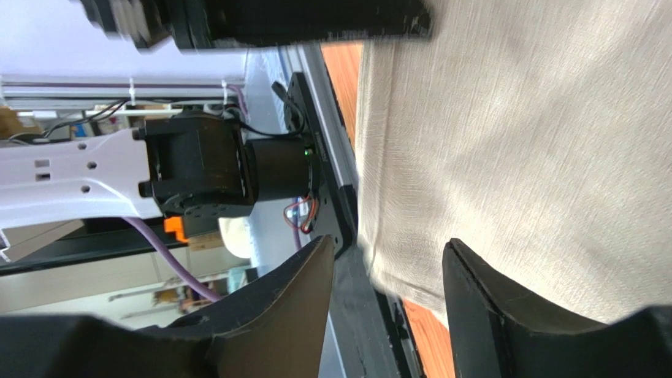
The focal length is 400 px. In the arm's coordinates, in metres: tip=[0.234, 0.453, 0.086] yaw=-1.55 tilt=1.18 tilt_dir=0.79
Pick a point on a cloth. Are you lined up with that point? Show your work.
Cloth: pixel (571, 129)
Spot straight below the gripper: (517, 222)
Gap right in the picture ≈ 0.026 m
Gap up in the picture ≈ 0.041 m
Picture right, in the arm's axes = (cos(yaw), sin(yaw)) = (cos(-1.55), sin(-1.55)) = (0.021, -1.000)
Picture up, in the arm's axes = (-sin(yaw), cos(yaw)) = (1.000, 0.021)
Move = gap right × picture right + gap up × picture up = 0.026 × (0.021, -1.000) + 0.041 × (1.000, 0.021) = (0.042, -0.025) m
New position = tip + move = (0.234, 0.453) + (0.042, -0.025) = (0.276, 0.428) m
Distance to move = √(0.042² + (-0.025)²) = 0.049 m
Lined up (within 0.02 m)? 0.049 ≥ 0.02, so no
